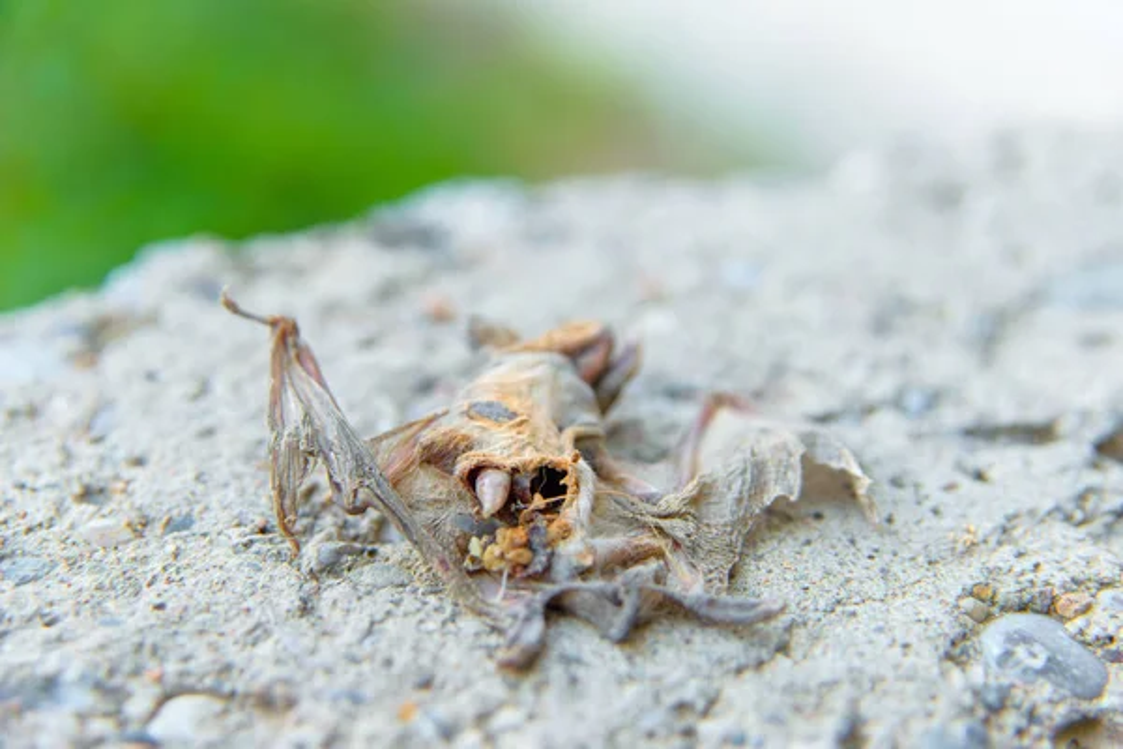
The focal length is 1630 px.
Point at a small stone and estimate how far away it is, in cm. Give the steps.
Location: (1041, 656)
Opposite edges: (983, 631), (1107, 682)
Apparent size = √((1107 − 983)² + (682 − 631)²) = 134 px
Real size ≈ 1.3 cm
Depth = focal length × real size / apparent size = 1630 × 1.3 / 134 = 15.8 cm
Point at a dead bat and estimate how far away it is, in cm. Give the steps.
Location: (547, 484)
Opposite edges: (272, 439), (873, 517)
Apparent size = √((873 − 272)² + (517 − 439)²) = 606 px
Real size ≈ 6.0 cm
Depth = focal length × real size / apparent size = 1630 × 6.0 / 606 = 16.1 cm
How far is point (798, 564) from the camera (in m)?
0.17
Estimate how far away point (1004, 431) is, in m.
0.20
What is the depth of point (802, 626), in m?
0.15
